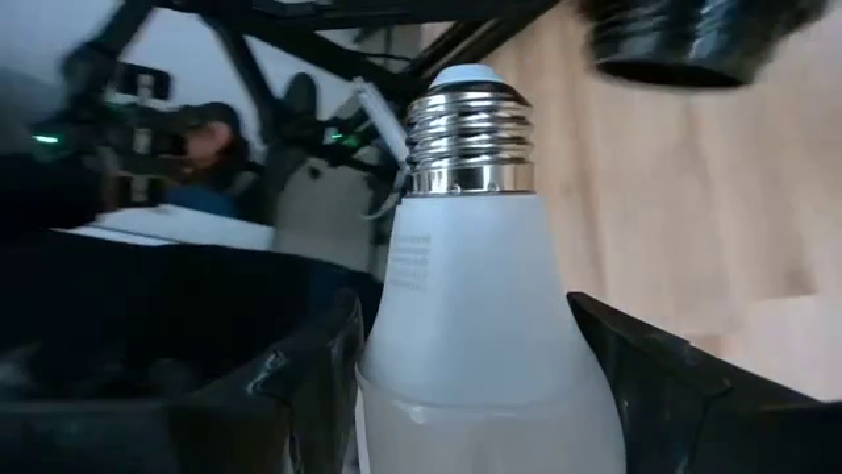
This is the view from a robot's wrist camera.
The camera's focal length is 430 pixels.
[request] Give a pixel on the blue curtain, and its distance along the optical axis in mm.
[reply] I can't answer that: there isn't a blue curtain in the photo.
